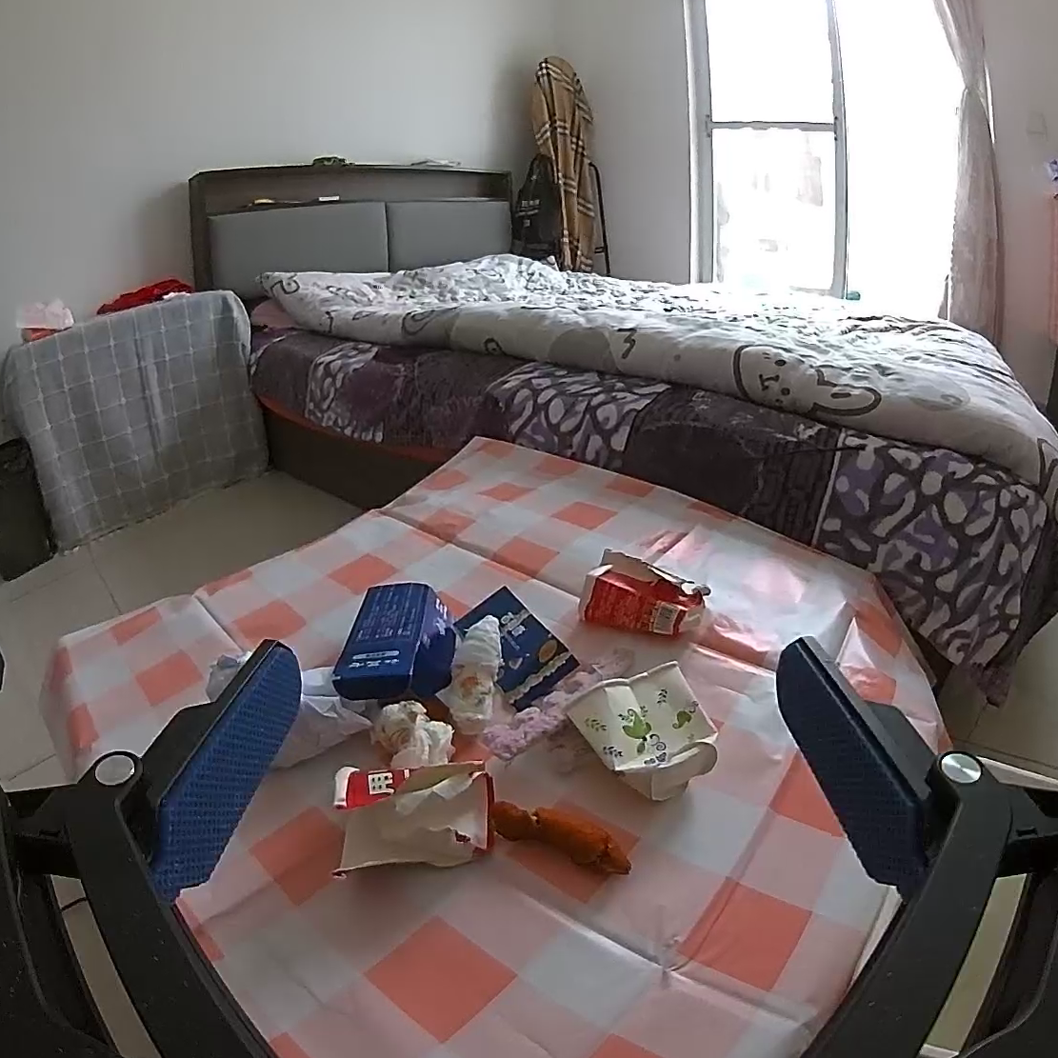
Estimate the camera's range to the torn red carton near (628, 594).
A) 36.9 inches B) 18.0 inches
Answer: B)
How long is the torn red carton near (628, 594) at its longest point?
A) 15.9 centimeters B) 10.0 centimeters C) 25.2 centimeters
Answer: B)
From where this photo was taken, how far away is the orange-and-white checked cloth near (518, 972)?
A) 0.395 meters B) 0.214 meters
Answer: B)
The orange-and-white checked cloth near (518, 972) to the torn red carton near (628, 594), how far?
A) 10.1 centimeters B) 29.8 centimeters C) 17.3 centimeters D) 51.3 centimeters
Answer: B)
